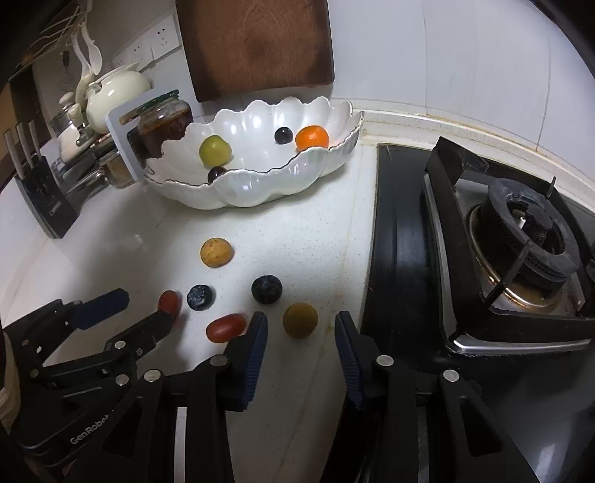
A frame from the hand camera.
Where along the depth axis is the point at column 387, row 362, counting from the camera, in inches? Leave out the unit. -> 2.9
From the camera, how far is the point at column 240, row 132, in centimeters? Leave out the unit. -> 34.5
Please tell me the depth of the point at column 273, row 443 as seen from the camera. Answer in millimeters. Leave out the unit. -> 101
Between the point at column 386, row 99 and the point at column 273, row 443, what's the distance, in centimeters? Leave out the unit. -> 44.7
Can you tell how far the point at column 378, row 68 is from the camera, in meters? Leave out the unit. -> 0.257
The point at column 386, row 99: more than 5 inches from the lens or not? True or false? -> true
